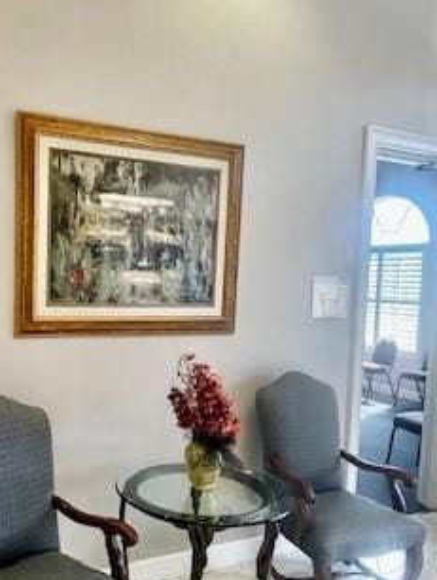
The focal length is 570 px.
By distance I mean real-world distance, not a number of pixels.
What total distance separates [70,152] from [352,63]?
176cm

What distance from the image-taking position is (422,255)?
775 cm

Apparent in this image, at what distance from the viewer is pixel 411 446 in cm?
561

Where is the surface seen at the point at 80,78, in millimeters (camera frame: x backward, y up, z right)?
(-2496, 911, -607)

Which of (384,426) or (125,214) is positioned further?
(384,426)

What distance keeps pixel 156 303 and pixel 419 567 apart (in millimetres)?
1658

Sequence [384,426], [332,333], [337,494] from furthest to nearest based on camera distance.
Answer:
[384,426] → [332,333] → [337,494]

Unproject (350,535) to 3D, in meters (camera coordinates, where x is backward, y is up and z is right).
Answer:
(-2.43, -1.03, 0.54)

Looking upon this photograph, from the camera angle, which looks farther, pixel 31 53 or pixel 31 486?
pixel 31 53

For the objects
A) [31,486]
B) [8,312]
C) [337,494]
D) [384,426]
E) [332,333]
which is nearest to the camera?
[31,486]

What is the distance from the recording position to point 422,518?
3798 millimetres

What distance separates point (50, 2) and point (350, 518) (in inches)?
100

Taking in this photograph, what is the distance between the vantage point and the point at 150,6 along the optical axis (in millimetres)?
2687

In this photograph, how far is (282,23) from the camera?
123 inches

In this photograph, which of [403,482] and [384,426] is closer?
[403,482]

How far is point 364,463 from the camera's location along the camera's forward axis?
9.48 ft

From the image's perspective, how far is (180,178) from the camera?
109 inches

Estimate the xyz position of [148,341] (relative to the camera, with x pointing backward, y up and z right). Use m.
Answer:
(-2.72, -0.25, -0.34)

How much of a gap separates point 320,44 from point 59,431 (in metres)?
2.42

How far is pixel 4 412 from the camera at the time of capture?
197 centimetres

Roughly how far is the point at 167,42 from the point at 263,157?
740mm

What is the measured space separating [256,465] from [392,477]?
0.71 meters

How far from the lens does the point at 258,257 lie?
3076 millimetres
